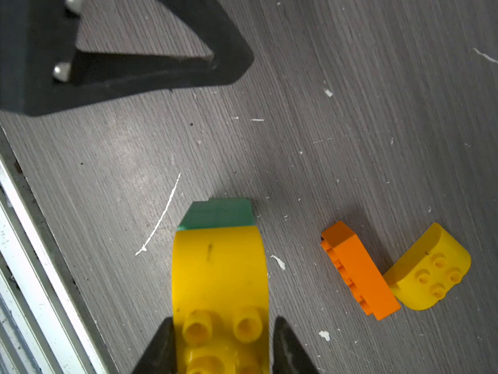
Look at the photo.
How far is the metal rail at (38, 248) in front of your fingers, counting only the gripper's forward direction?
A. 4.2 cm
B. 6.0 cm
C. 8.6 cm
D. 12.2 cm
D
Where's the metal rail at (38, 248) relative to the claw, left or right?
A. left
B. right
A
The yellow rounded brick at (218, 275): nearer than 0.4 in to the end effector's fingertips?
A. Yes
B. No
B
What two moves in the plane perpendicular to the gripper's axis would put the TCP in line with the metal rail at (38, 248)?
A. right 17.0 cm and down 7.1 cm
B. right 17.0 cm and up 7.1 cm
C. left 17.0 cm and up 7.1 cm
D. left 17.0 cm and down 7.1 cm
D
